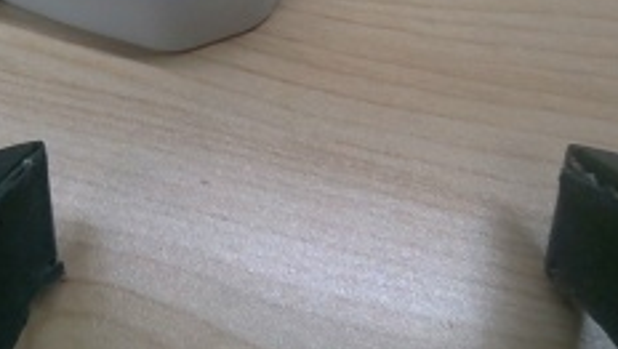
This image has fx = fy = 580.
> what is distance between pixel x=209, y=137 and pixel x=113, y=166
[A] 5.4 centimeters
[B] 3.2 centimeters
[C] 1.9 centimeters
[C] 1.9 centimeters
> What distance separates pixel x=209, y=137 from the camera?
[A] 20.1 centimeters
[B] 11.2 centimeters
[B] 11.2 centimeters
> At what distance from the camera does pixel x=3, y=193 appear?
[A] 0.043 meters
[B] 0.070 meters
[B] 0.070 meters
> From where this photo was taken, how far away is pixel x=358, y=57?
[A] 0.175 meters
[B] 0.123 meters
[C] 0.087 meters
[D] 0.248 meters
[B] 0.123 meters
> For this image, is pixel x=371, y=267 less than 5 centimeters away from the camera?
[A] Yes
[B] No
[B] No
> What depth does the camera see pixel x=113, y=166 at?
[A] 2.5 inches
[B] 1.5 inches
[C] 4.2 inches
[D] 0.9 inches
[C] 4.2 inches
